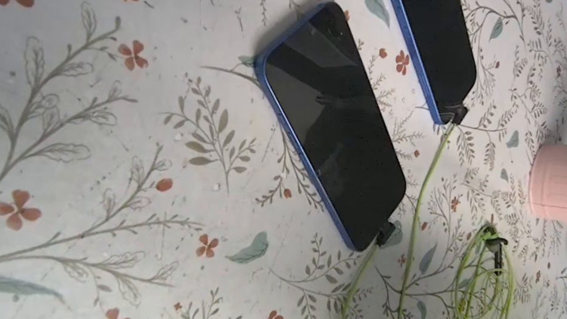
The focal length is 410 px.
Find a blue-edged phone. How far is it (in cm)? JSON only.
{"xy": [311, 73], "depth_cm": 23.9}
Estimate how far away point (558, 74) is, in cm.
52.1
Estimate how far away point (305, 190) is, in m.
0.260
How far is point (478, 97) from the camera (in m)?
0.394
